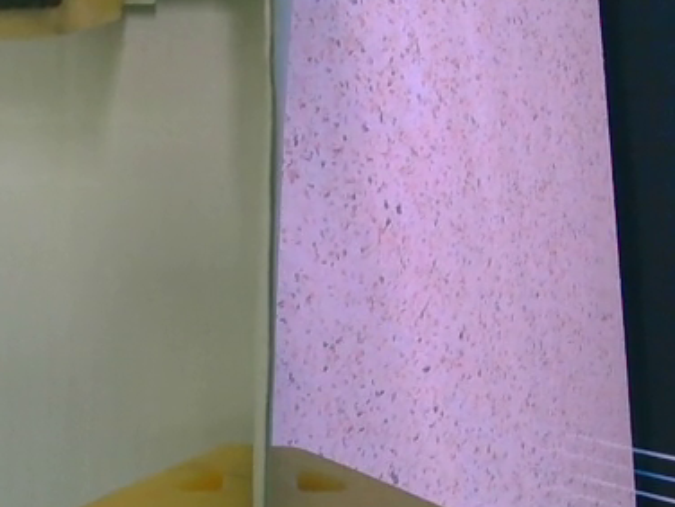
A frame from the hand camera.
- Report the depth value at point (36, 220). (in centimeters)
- Estimated at 14 centimeters.
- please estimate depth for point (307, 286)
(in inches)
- The camera is 10 inches from point (307, 286).
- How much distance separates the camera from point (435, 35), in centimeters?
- Roughly 30 centimeters from the viewpoint.
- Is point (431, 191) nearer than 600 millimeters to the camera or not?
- yep
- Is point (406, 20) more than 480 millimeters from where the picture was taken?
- nope
